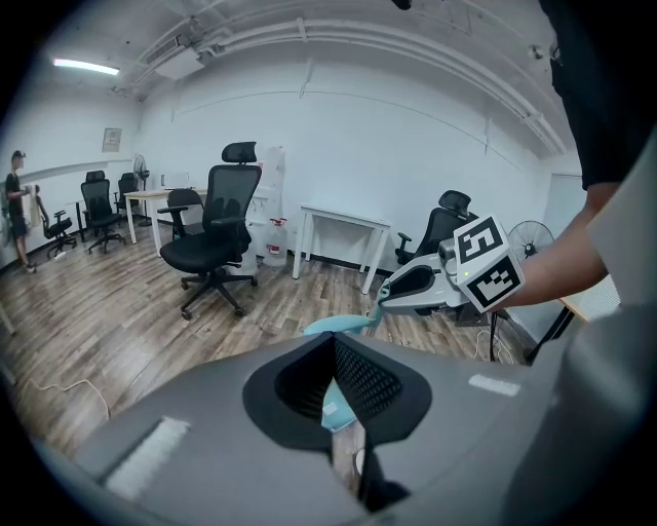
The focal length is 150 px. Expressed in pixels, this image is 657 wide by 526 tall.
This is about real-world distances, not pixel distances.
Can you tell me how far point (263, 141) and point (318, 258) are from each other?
1.661m

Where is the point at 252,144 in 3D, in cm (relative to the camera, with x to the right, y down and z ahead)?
(-59.0, -88.6, 94.1)

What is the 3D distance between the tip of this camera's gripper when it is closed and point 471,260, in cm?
14.7

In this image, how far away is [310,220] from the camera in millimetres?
1810

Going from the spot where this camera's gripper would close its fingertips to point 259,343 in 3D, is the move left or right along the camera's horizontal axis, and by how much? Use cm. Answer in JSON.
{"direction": "left", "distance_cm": 44.3}

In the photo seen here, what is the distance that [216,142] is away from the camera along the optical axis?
155.8cm

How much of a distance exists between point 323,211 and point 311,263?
0.848 metres

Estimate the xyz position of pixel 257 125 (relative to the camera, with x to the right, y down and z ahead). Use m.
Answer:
(-0.907, -1.690, 1.466)

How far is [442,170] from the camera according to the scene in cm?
144.0

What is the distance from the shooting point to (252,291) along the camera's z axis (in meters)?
1.258

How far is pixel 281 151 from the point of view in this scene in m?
1.530

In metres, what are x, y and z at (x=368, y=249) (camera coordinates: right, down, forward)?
(0.474, -0.149, 1.897)

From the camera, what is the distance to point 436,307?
0.170 metres

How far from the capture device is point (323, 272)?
1.813 m

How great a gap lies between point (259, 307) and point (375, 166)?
1817 mm

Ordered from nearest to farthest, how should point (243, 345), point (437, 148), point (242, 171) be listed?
point (243, 345)
point (242, 171)
point (437, 148)

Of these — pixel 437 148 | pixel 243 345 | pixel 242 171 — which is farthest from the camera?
pixel 437 148

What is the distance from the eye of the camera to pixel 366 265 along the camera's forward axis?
1971 millimetres

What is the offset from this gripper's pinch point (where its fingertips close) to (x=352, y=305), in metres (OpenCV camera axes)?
(0.197, 0.350, 1.256)

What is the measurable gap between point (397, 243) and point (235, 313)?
1864 mm

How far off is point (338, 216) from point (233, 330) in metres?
1.161

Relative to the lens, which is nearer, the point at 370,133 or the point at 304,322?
the point at 304,322

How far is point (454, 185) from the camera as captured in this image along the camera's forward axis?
1482 mm

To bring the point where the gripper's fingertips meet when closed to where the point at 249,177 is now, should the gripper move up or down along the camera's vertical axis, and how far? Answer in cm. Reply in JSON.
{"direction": "up", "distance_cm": 67.0}

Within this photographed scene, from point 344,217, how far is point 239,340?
3.904 ft

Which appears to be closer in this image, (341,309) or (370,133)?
(341,309)
